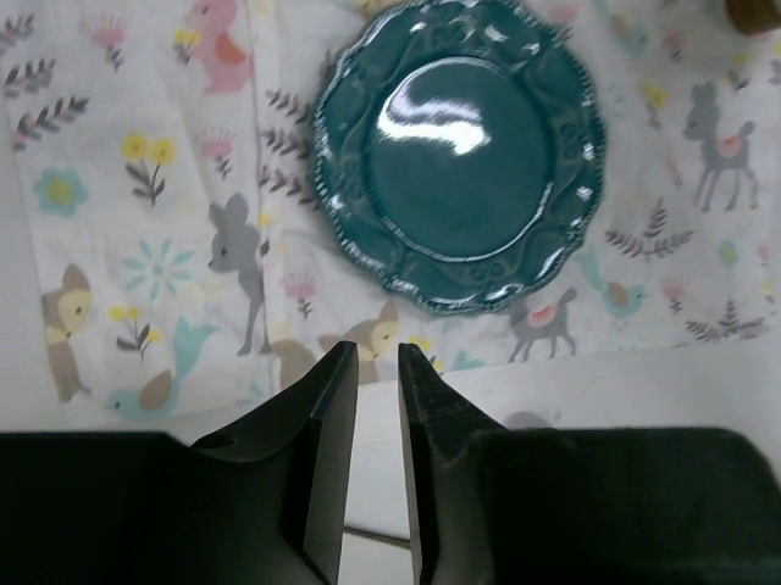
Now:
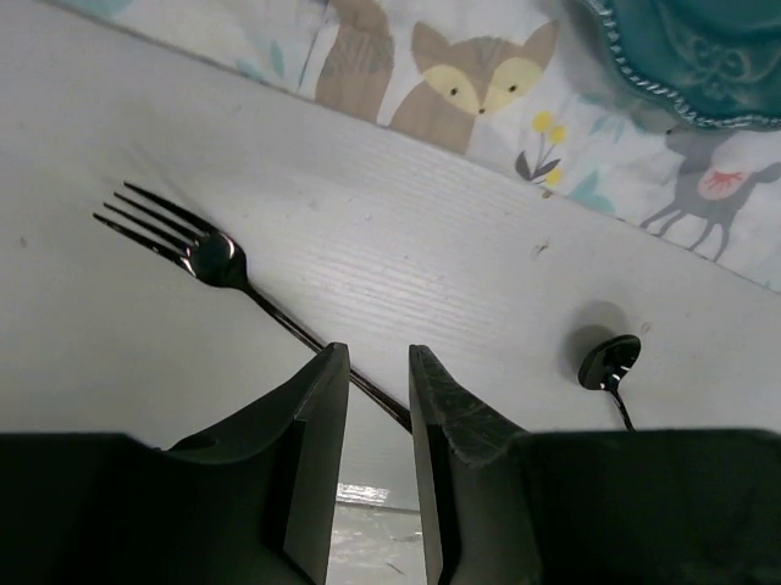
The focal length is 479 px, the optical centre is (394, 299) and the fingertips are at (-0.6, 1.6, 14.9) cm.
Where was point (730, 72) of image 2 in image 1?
[497, 275]
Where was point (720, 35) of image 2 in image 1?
[483, 260]
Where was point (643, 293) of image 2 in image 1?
[540, 395]
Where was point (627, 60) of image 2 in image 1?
[430, 300]
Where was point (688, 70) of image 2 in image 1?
[472, 288]
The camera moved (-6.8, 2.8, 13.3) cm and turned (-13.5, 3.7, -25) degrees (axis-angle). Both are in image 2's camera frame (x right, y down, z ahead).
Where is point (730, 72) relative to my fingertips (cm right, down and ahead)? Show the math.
Same point in image 1: (497, 275)
Lens distortion: small
Corrected for the turn = (497, 275) rotated by (13.5, -3.7, 25) degrees = (493, 204)
Disparity in x = 493 - 730 = -237 px
Pixels from centre = 493 - 394 = 99 px
Depth = (focal length * move right - pixels from centre * move ahead) / disparity = (479 * (-6.8) - 99 * 13.3) / (-237) = (-3257.2 - 1316.7) / (-237) = -4573.9 / (-237) = 19.3 cm
Right of the camera ~ 13.7 cm
Down from the camera ~ -9.3 cm
From the fingertips = (right, down, depth) - fingertips = (13.7, -9.3, 19.3) - (-0.6, 1.6, 14.9) = (14.3, -10.9, 4.4) cm
Is that point where the fingertips would close? no
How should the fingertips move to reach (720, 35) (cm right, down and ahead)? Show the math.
Same point in image 1: (483, 260)
Lens distortion: small
Corrected for the turn = (483, 260) rotated by (13.5, -3.7, 25) degrees = (488, 183)
Disparity in x = 488 - 720 = -232 px
Pixels from centre = 488 - 394 = 94 px
Depth = (focal length * move right - pixels from centre * move ahead) / disparity = (479 * (-6.8) - 94 * 13.3) / (-232) = (-3257.2 - 1250.2) / (-232) = -4507.4 / (-232) = 19.4 cm
Right of the camera ~ 13.4 cm
Down from the camera ~ -10.8 cm
From the fingertips = (right, down, depth) - fingertips = (13.4, -10.8, 19.4) - (-0.6, 1.6, 14.9) = (14.0, -12.4, 4.5) cm
Is that point where the fingertips would close? no
